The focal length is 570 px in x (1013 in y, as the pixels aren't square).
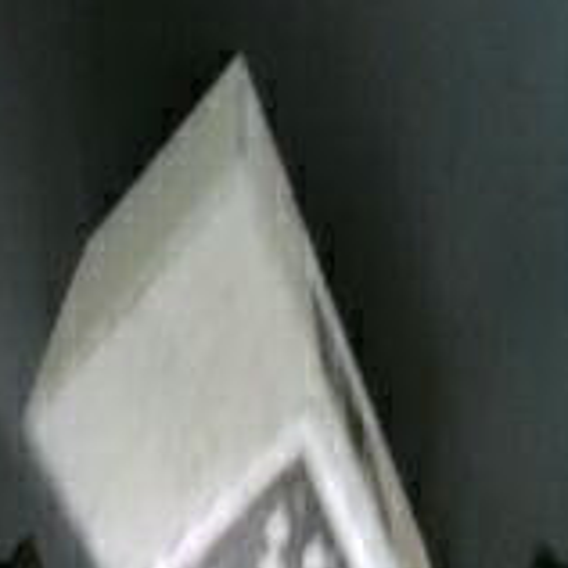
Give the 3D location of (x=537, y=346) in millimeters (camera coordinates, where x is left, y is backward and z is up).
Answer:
(-43, -99, -6)

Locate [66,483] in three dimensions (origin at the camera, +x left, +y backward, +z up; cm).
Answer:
(2.5, -6.4, -1.3)

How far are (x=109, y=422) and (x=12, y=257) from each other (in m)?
0.039

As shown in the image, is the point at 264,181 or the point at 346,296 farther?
the point at 346,296

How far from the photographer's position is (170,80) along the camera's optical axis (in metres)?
0.085

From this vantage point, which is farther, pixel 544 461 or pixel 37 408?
pixel 544 461

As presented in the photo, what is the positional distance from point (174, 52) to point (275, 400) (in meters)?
0.037

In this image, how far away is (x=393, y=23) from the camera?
0.086 metres

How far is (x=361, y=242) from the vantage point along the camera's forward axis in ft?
0.305

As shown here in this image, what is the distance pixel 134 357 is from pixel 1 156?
0.133 feet

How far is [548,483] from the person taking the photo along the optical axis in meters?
0.105

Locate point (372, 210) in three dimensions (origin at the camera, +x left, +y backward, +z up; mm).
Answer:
(-14, -92, 7)

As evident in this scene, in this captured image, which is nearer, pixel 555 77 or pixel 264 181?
pixel 264 181

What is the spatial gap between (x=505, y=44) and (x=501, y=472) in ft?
0.141

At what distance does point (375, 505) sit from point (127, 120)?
1.92 inches

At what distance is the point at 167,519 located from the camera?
0.217 feet

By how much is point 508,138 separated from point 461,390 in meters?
0.025

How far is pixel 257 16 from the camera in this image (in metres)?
0.084

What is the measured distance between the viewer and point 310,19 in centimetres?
8.5

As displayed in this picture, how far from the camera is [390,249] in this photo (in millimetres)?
93

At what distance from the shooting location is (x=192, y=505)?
0.066 m
